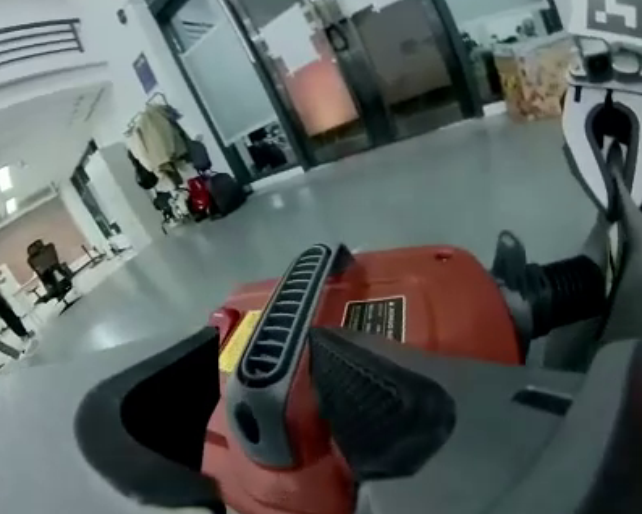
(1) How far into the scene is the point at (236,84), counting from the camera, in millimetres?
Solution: 2138 millimetres
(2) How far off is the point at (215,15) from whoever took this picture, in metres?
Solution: 1.651 metres
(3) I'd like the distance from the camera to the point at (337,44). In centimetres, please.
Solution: 168.3 centimetres
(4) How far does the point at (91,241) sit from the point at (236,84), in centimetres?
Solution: 743.3 centimetres
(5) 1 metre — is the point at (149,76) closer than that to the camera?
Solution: no
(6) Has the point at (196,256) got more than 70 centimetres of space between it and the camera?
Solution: yes
